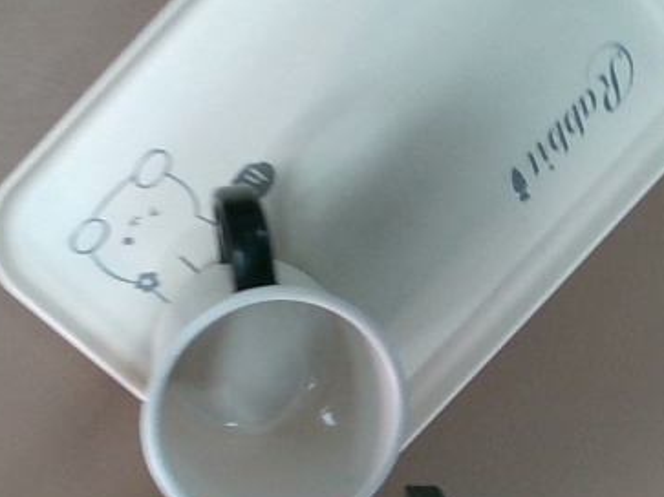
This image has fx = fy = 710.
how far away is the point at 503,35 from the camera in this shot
34.1 centimetres
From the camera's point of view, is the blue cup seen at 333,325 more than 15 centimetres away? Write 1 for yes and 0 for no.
Not found
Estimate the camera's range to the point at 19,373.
30.9 centimetres
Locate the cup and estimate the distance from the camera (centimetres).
277,424, 33.8 centimetres
